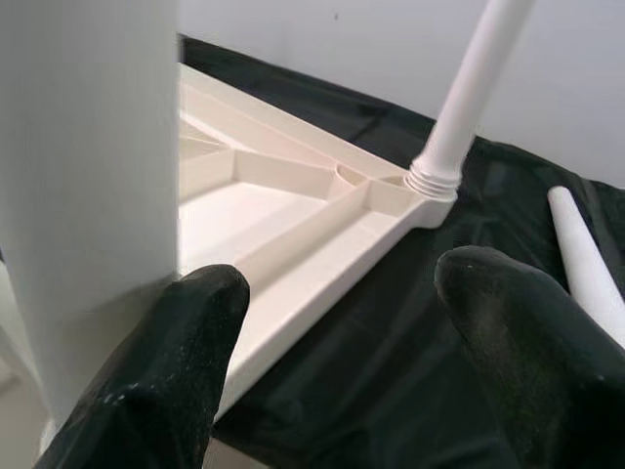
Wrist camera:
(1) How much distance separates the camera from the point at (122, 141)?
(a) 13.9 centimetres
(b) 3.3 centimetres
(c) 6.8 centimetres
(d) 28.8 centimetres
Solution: (c)
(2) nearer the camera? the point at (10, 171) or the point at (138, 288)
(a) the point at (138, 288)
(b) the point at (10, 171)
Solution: (b)
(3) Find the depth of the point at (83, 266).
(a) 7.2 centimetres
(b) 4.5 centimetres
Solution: (a)
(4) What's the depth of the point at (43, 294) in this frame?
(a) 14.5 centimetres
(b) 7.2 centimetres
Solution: (b)
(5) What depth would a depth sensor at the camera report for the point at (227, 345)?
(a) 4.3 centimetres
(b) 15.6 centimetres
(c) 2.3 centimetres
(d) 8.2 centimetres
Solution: (d)
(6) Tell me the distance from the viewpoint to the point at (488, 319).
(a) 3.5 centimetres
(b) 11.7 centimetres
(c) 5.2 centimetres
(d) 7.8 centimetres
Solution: (d)
